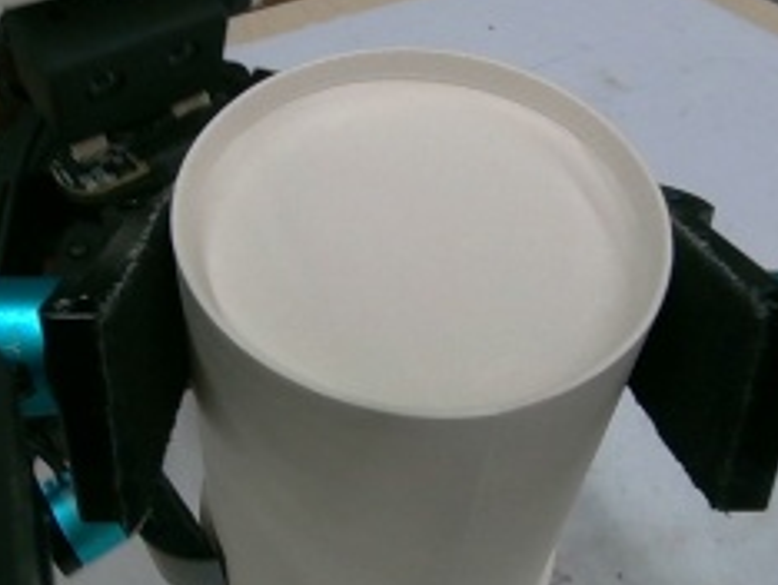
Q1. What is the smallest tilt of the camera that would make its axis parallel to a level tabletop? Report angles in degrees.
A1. 47°.

